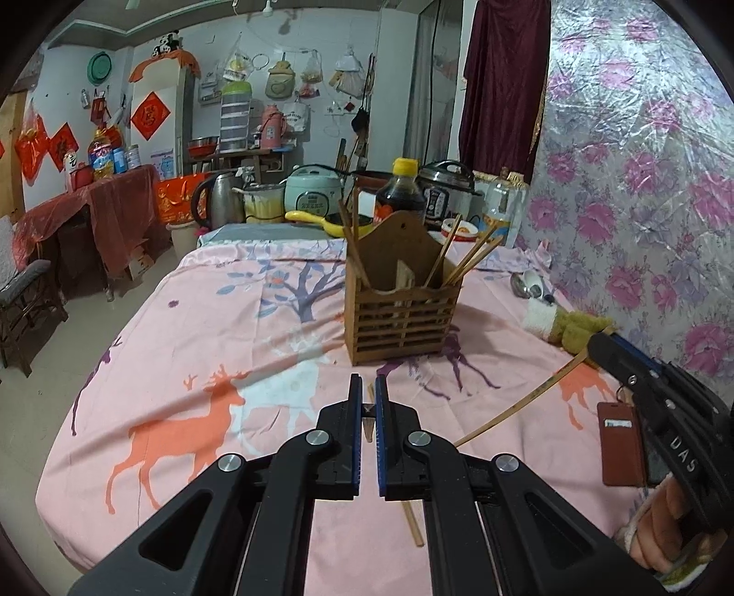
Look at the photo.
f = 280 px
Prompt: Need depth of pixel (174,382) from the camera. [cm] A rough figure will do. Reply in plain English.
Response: From where the picture was taken, pixel (174,382) is about 31 cm away.

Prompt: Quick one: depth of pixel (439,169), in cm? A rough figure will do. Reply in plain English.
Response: Looking through the camera, pixel (439,169) is about 101 cm away.

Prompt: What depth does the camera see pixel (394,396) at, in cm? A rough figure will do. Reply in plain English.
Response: From the viewpoint of this photo, pixel (394,396) is 35 cm away.

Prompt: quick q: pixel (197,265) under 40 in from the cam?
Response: Yep

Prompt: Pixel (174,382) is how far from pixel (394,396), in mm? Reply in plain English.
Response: The estimated distance from pixel (174,382) to pixel (394,396) is 301 mm.

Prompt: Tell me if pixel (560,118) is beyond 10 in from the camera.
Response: Yep

